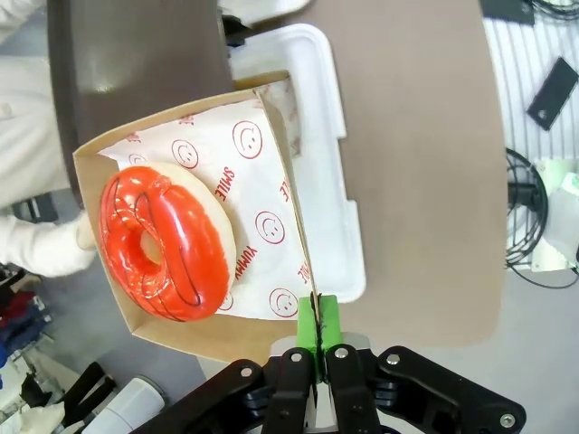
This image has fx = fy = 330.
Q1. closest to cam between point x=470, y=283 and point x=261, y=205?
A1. Between point x=470, y=283 and point x=261, y=205, the one more in the foreground is point x=261, y=205.

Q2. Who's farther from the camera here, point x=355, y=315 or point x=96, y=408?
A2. Of point x=355, y=315 and point x=96, y=408, the one sitting further away is point x=96, y=408.

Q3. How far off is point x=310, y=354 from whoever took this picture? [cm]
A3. Looking through the camera, point x=310, y=354 is about 10.9 centimetres away.

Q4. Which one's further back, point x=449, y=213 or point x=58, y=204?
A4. Comparing point x=58, y=204 and point x=449, y=213, the more distant object is point x=58, y=204.

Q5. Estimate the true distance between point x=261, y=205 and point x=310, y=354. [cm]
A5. The real-world distance between point x=261, y=205 and point x=310, y=354 is approximately 8.4 centimetres.

